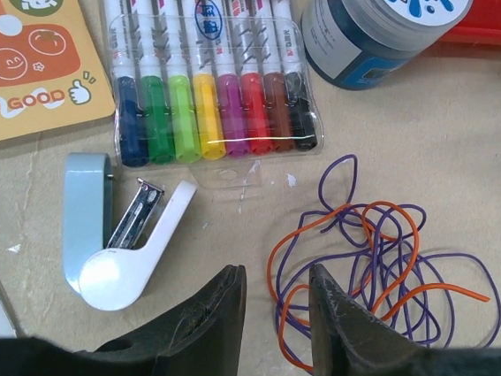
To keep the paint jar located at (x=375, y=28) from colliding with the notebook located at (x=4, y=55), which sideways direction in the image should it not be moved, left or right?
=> Left
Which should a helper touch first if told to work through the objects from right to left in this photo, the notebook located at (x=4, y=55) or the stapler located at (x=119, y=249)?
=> The stapler
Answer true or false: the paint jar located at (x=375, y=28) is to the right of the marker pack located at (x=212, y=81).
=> True
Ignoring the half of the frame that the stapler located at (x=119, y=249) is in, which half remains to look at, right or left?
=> Right
